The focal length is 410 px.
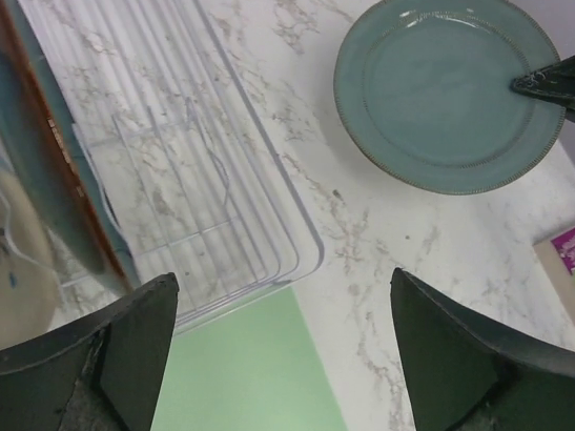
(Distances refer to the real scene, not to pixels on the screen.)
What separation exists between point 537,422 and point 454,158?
36.0 centimetres

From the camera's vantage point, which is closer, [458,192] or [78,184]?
[78,184]

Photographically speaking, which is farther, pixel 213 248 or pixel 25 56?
pixel 213 248

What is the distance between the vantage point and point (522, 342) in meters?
0.082

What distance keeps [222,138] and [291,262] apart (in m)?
0.149

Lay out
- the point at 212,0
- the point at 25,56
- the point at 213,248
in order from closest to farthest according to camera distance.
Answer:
the point at 25,56 < the point at 213,248 < the point at 212,0

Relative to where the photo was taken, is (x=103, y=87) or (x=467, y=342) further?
(x=103, y=87)

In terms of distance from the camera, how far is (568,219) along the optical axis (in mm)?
574

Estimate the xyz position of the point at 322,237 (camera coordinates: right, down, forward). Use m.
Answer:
(0.037, 0.023, 0.436)

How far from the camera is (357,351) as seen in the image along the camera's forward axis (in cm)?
40.6

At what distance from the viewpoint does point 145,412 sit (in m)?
0.113

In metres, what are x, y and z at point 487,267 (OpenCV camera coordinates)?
(0.243, 0.063, 0.496)

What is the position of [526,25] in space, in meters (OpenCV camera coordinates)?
(0.235, -0.186, 0.408)

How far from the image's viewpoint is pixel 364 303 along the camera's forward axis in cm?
42.6

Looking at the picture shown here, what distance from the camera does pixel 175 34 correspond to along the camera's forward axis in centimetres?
46.3

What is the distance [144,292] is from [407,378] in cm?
8.4

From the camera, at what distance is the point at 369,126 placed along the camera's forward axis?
0.394 m

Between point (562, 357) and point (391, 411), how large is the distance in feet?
1.210

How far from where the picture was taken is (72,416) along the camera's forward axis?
2.99 inches

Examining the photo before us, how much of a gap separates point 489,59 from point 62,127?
1.307 feet

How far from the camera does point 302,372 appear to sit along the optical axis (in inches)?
14.96

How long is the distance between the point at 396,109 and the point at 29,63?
0.317 meters

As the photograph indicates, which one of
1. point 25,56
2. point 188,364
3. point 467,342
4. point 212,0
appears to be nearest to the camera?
point 467,342
